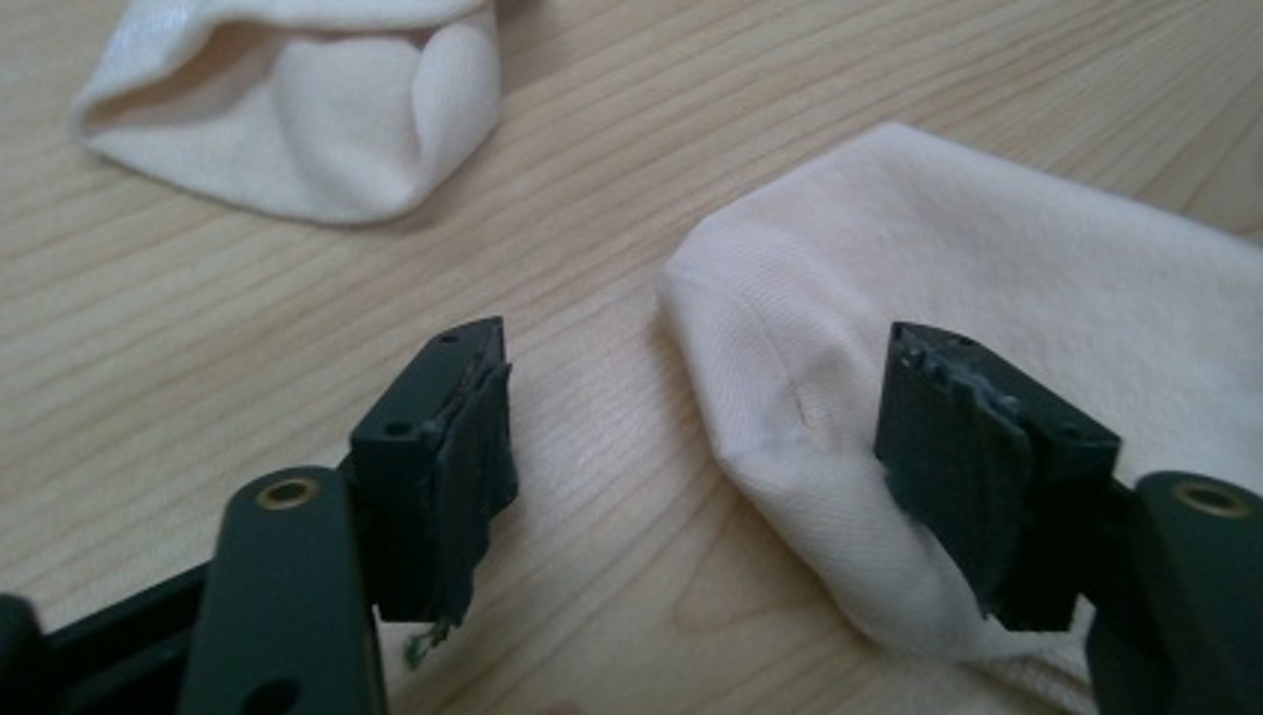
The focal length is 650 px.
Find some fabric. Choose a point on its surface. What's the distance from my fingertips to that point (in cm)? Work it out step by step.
Where the fingertips would meet: pixel (686, 400), depth ≈ 11.4 cm
Fabric: pixel (305, 108), depth ≈ 12.2 cm
Forward = object depth - fingertip depth = 12.2 - 11.4 = 0.8 cm
Right of the fingertips ≈ -7.2 cm
Down from the fingertips ≈ -5.5 cm
Straight-line distance = sqrt(forward^2 + right^2 + down^2) = sqrt(0.8^2 + (-7.2)^2 + (-5.5)^2) = 9.1 cm
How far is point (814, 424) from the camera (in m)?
0.10
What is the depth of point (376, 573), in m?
0.07
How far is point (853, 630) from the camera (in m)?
0.10
